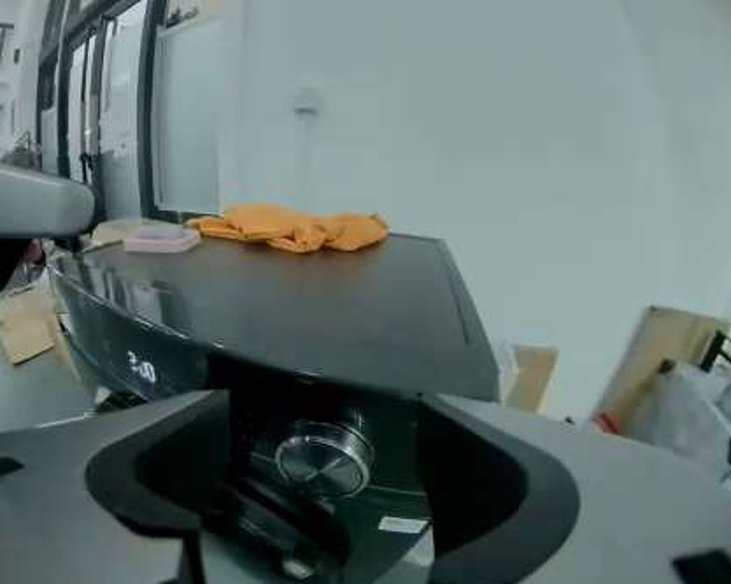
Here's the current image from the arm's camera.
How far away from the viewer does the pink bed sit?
not in frame
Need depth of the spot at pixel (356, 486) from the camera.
16.3 cm
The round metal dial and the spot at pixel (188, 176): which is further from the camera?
the spot at pixel (188, 176)
